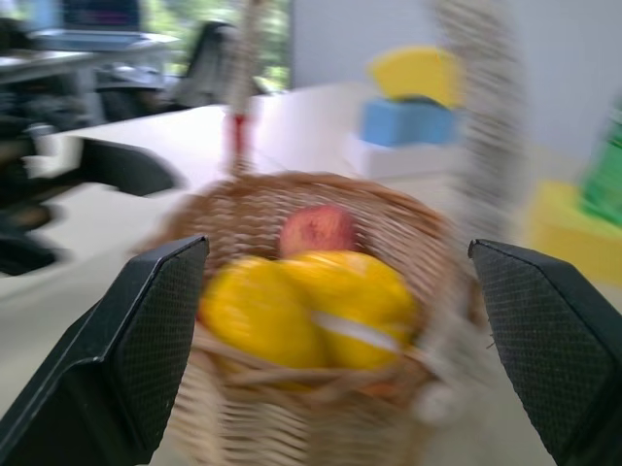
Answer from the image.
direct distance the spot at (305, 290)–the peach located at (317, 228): 0.069 meters.
